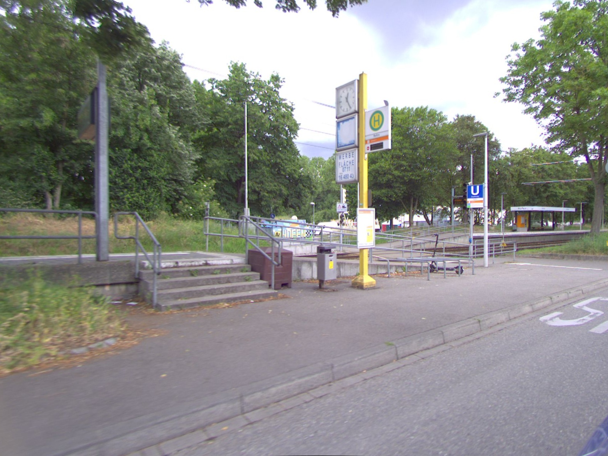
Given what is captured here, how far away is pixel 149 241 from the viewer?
17.3 metres

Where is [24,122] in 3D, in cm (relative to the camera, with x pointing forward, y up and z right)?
(1578, 413, -1131)

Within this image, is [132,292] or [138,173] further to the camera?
[138,173]

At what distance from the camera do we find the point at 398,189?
30874 millimetres

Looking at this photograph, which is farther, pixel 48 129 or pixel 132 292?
pixel 48 129

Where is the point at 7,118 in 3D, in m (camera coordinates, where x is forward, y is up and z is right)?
(16.19, 4.38, -12.28)

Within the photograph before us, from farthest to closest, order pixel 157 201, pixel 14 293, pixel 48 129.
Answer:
pixel 157 201 > pixel 48 129 > pixel 14 293

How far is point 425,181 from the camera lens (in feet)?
104

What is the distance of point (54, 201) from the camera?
17.5m

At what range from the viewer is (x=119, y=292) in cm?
710

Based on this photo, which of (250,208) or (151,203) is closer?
(151,203)

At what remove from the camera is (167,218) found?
20.0m

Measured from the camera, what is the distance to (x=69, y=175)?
18969mm

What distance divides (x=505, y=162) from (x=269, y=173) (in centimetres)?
3197

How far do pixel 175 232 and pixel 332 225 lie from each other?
1036 centimetres

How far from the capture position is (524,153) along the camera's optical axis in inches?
1844

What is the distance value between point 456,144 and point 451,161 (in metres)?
2.19

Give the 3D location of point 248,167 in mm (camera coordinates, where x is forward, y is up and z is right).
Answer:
(28126, 4348, -4080)

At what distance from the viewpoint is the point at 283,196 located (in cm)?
2718

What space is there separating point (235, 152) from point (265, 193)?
3538mm

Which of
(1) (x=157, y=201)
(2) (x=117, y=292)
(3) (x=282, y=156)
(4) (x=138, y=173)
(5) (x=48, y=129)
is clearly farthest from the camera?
(3) (x=282, y=156)

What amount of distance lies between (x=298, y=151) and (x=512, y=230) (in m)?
22.6

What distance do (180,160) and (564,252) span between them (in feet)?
67.6
